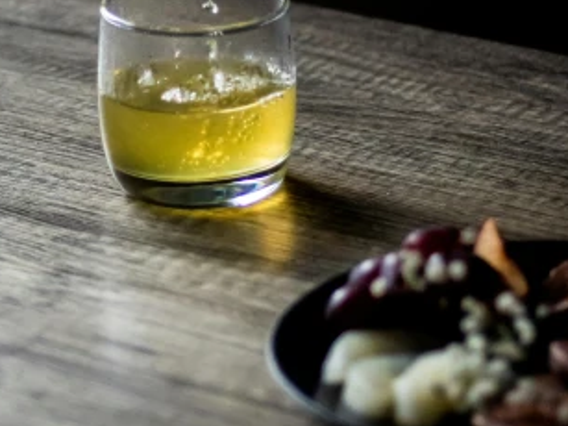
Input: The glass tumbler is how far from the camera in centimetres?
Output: Roughly 113.9 cm from the viewpoint.
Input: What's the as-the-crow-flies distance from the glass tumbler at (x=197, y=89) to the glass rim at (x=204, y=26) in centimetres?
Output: It comes to 6.3 cm.
